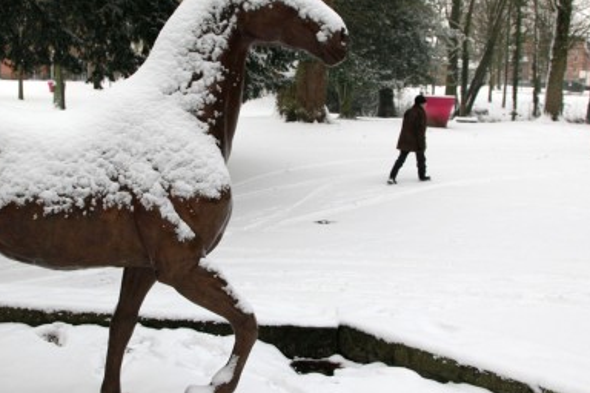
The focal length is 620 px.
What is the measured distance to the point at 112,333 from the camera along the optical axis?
3217 millimetres

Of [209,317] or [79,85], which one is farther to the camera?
[79,85]

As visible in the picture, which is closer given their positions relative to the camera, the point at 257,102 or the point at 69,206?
the point at 69,206

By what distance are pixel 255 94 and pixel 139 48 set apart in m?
2.68

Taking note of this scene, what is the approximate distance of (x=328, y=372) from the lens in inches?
162

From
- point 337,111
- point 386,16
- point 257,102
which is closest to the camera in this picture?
point 386,16

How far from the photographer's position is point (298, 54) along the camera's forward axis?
10947mm

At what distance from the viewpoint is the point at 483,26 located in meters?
43.9

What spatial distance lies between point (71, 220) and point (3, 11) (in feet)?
31.2

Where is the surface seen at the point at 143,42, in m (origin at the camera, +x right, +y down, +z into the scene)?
(-2.30, -2.35, 9.24)

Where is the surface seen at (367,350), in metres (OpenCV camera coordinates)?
(0.48, 1.03, 4.25)

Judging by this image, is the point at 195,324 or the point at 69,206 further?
the point at 195,324

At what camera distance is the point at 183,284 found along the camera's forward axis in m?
2.77

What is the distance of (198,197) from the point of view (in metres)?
2.78

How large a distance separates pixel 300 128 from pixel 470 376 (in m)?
15.6

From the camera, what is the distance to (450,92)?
34043mm

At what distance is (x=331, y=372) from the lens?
4118mm

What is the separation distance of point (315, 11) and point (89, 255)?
5.11 feet

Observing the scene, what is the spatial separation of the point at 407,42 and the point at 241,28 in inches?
910

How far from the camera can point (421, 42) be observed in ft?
82.9

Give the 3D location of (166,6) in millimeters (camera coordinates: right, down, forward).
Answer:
(-1883, -2778, 8928)

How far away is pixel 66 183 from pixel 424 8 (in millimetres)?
24341

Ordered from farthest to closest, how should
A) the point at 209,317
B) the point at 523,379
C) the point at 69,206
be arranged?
1. the point at 209,317
2. the point at 523,379
3. the point at 69,206
